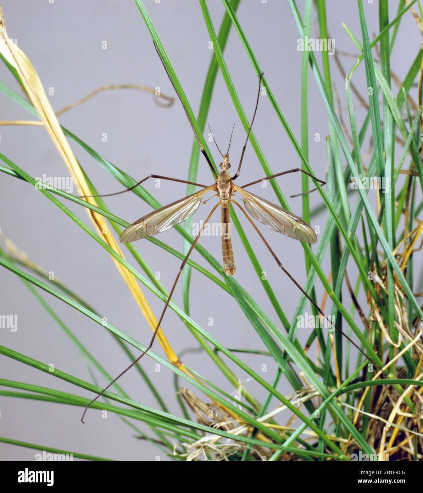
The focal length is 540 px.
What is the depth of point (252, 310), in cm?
9.3
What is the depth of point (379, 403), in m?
0.101
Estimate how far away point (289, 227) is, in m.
0.093
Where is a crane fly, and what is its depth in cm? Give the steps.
Position in the image: (226, 198)
Edge pixels: (81, 420), (300, 169)
Apparent span = sqrt((300 - 81)**2 + (420 - 169)**2) = 333 px
True span ~ 5.9 cm
Depth = focal length * true span / apparent span = 540 * 5.9 / 333 = 9.6 cm
